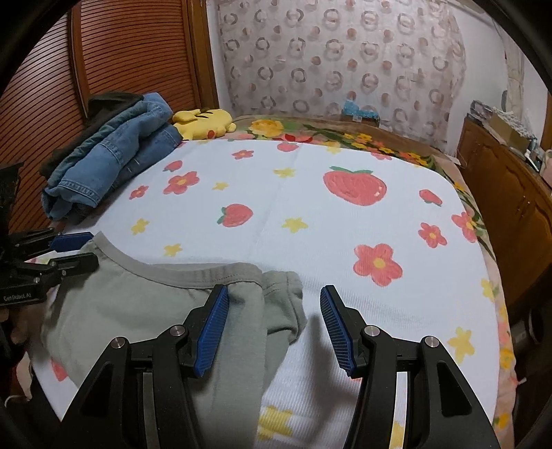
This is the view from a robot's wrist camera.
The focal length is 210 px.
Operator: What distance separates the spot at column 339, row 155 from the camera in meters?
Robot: 0.29 meters or so.
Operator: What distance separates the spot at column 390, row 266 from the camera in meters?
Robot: 0.16 meters or so.
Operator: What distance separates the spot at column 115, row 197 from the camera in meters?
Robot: 0.27 meters or so.
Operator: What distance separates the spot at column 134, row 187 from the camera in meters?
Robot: 0.28 meters or so.
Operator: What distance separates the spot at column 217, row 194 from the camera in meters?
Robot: 0.24 meters or so.
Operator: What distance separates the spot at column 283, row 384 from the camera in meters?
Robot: 0.11 meters or so.
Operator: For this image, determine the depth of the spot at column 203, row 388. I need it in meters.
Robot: It's about 0.09 meters away.
